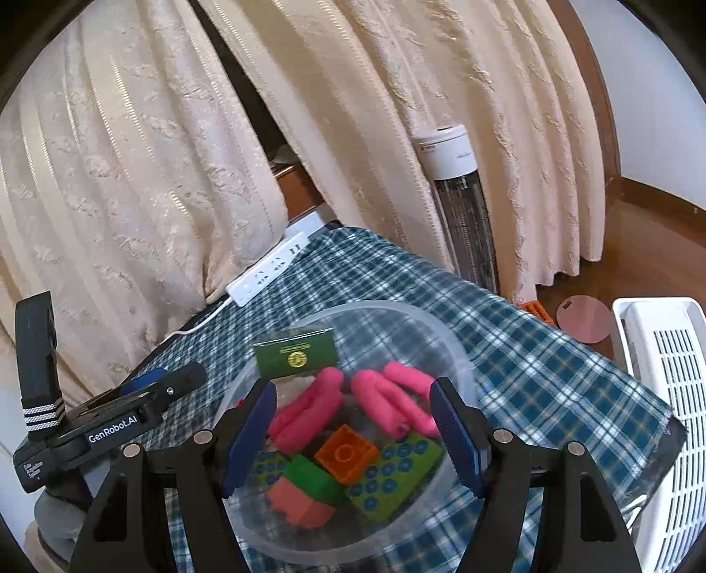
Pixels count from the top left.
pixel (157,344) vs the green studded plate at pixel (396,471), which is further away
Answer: pixel (157,344)
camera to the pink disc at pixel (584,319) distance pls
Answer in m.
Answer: 0.846 m
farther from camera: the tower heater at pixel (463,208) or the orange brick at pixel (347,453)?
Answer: the tower heater
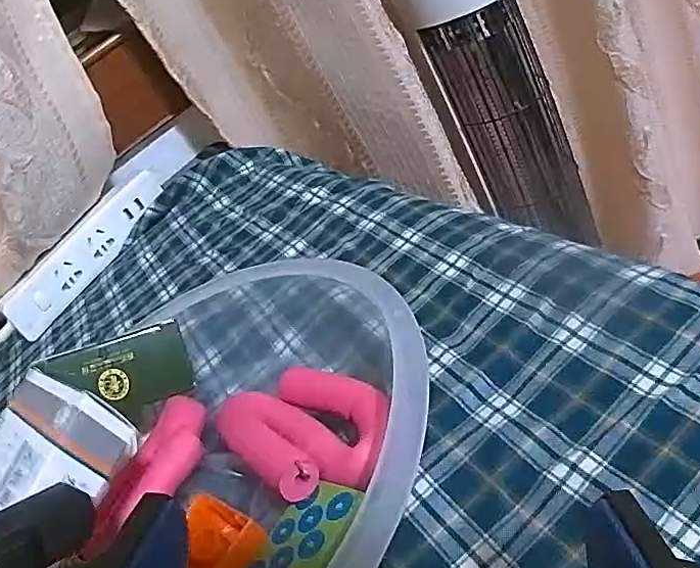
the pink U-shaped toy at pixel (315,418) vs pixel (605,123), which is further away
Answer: pixel (605,123)
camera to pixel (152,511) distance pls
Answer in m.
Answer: 0.104 m
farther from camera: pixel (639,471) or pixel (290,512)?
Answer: pixel (290,512)
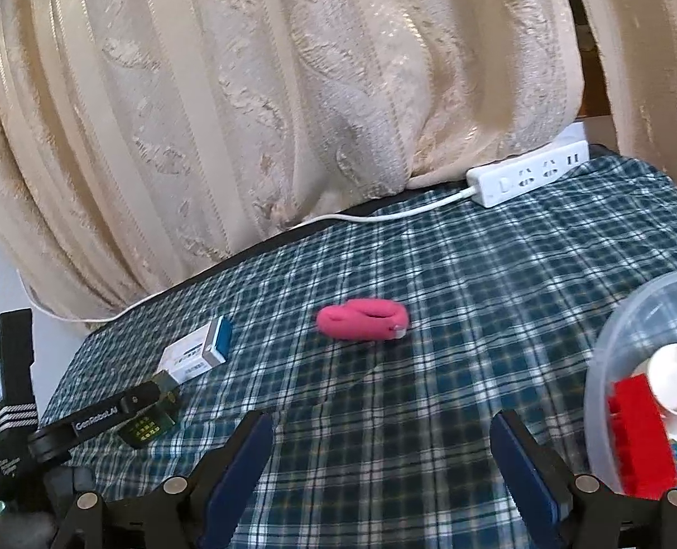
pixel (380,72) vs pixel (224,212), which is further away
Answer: pixel (224,212)
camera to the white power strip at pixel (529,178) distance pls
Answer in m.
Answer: 0.365 m
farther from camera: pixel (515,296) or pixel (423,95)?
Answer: pixel (423,95)
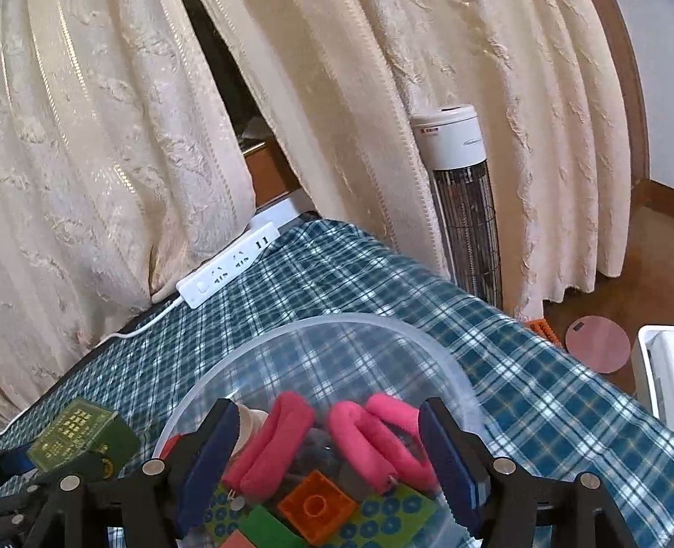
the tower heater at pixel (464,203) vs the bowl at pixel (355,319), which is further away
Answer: the tower heater
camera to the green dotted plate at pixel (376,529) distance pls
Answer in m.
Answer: 0.113 m
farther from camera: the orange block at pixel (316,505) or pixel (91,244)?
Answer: pixel (91,244)
